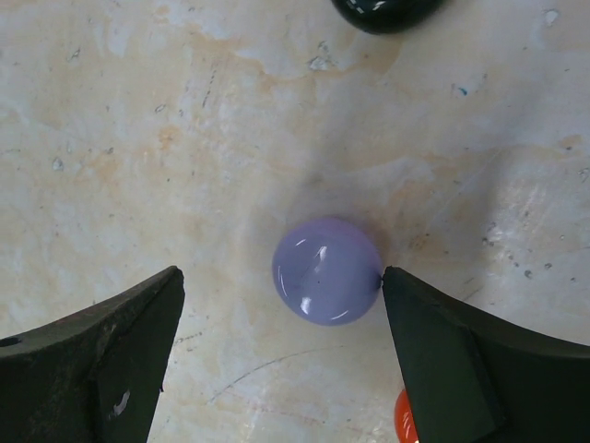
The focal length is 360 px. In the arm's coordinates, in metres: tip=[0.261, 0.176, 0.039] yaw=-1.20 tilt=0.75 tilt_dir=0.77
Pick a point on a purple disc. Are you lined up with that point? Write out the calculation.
Purple disc: at (326, 263)
Where the gripper would land if it went straight down: (295, 265)
Gap right in the picture ≈ 0.014 m
Gap up in the picture ≈ 0.002 m
Picture right, in the arm's axes = (cos(yaw), sin(yaw)) = (cos(-1.20), sin(-1.20)) = (0.362, -0.932)
Picture up, in the arm's axes = (-sin(yaw), cos(yaw)) = (0.932, 0.362)
Move = gap right * picture right + gap up * picture up = 0.014 * (0.362, -0.932) + 0.002 * (0.932, 0.362) = (0.007, -0.012) m
Target = tip + move = (0.261, 0.176) + (0.007, -0.012) = (0.268, 0.164) m
Distance to move = sqrt(0.007^2 + (-0.012)^2) = 0.014 m
Lined up (within 0.02 m)? 0.014 < 0.02, so yes
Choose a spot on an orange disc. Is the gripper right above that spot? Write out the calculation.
Orange disc: at (404, 420)
Where the gripper would land if it went straight down: (295, 265)
Gap right in the picture ≈ 0.051 m
Gap up in the picture ≈ -0.066 m
Picture right, in the arm's axes = (cos(yaw), sin(yaw)) = (cos(-1.20), sin(-1.20)) = (0.362, -0.932)
Picture up, in the arm's axes = (-sin(yaw), cos(yaw)) = (0.932, 0.362)
Move = gap right * picture right + gap up * picture up = 0.051 * (0.362, -0.932) + (-0.066) * (0.932, 0.362) = (-0.043, -0.071) m
Target = tip + move = (0.261, 0.176) + (-0.043, -0.071) = (0.218, 0.105) m
Distance to move = sqrt((-0.043)^2 + (-0.071)^2) = 0.083 m
Lined up (within 0.02 m)? 0.083 >= 0.02, so no
